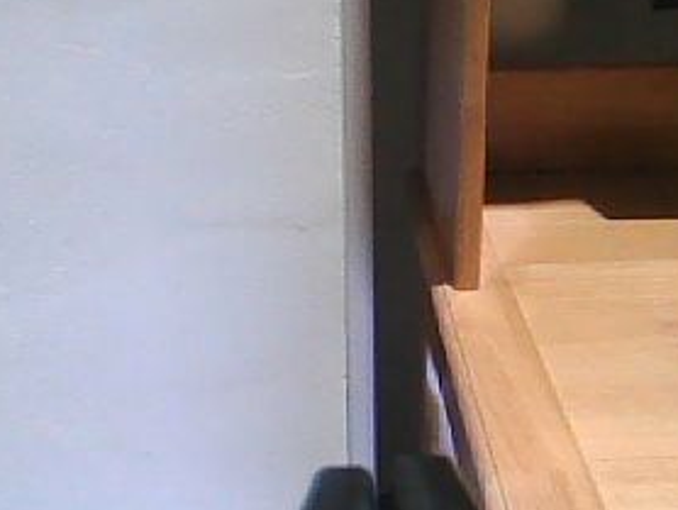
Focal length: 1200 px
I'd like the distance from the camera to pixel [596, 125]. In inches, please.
Estimated at 36.8 in.
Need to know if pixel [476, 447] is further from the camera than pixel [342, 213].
No.
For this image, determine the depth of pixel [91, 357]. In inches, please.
About 29.8 in.
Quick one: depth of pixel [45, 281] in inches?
Roughly 29.1 in.
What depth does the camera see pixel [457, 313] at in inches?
Depth: 28.2 in.
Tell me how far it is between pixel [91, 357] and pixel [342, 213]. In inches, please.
I'd say 7.2 in.
